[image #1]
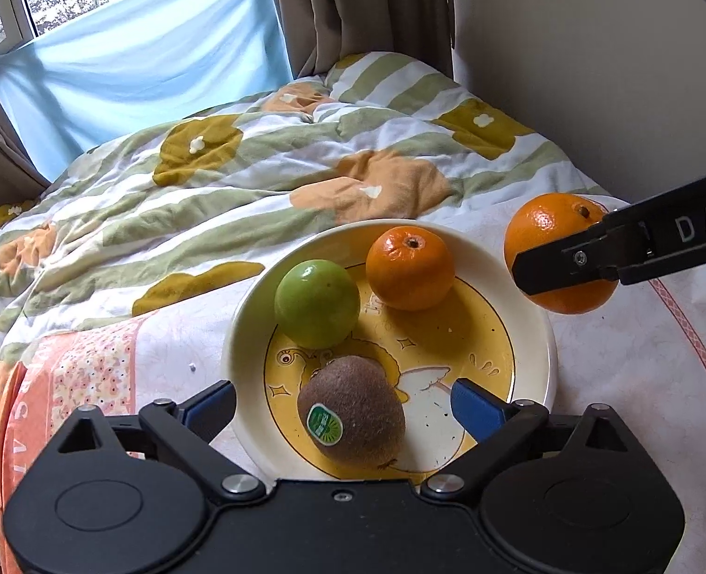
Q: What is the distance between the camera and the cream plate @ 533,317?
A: 0.197 metres
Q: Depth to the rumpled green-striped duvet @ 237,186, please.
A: 0.688 metres
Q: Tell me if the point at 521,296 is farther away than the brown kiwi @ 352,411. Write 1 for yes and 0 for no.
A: 1
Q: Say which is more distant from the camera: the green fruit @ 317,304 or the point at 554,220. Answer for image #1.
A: the green fruit @ 317,304
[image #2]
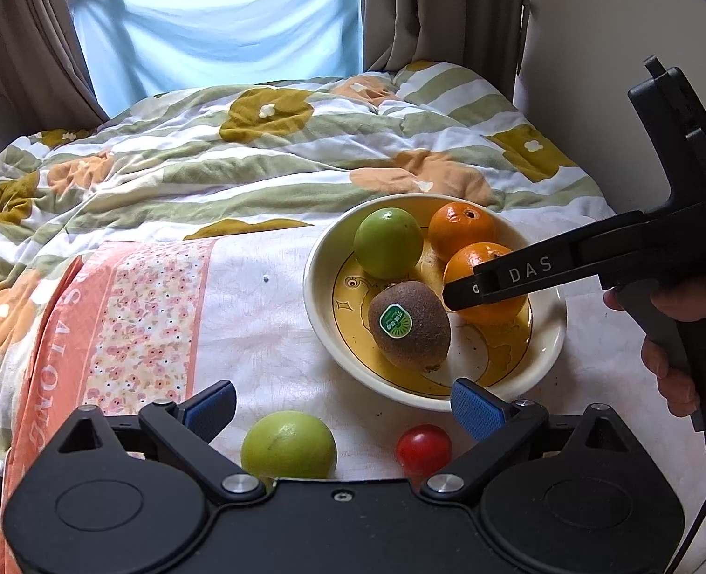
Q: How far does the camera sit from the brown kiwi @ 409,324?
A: 0.209 metres
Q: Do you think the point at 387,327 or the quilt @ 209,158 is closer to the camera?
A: the point at 387,327
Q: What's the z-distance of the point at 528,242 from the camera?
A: 0.272 metres
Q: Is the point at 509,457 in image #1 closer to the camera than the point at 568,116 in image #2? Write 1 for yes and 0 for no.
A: 1
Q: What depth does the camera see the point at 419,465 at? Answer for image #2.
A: 0.178 metres
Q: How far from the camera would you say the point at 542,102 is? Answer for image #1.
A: 0.823 metres
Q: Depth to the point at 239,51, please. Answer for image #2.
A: 1.109 metres
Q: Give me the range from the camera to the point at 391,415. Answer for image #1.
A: 0.161 metres
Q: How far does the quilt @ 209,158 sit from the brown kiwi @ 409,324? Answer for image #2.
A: 0.711 metres
